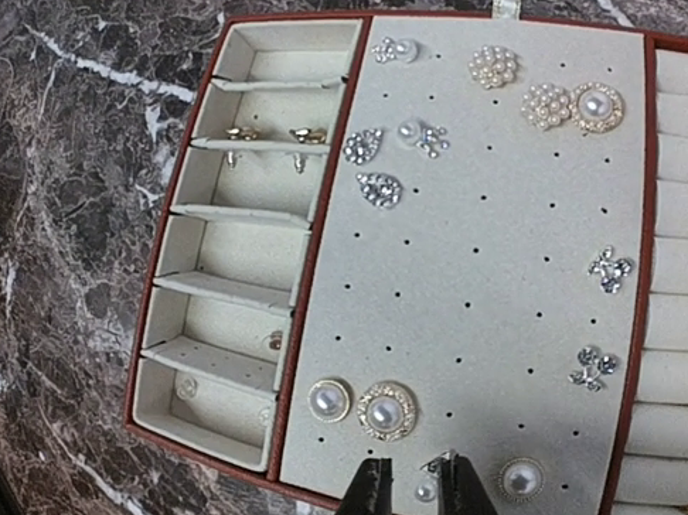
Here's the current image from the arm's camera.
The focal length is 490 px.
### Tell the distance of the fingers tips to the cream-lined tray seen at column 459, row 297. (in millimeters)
Close to 48 millimeters.

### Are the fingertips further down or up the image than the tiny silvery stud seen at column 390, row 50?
In the image, the fingertips appear further down.

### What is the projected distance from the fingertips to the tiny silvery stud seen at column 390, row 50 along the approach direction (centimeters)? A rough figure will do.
That'd be 9 centimeters.

